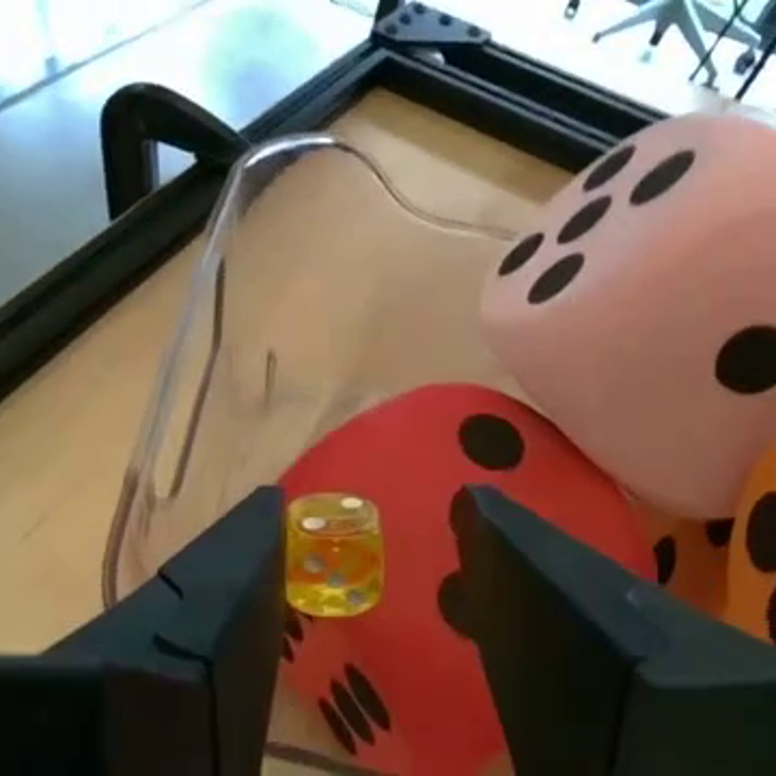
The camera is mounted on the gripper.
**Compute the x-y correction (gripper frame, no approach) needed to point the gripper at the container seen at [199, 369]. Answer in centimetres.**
5.4 centimetres to the left and 3.4 centimetres down

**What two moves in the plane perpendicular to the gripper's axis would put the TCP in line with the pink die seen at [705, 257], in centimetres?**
8.1 centimetres to the right and 3.1 centimetres up

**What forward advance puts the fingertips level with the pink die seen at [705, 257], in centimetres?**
6.1 centimetres

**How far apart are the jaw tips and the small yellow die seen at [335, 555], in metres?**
0.010 metres

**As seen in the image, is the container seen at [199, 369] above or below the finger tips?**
above

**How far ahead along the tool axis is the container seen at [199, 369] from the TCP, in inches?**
7.1 inches

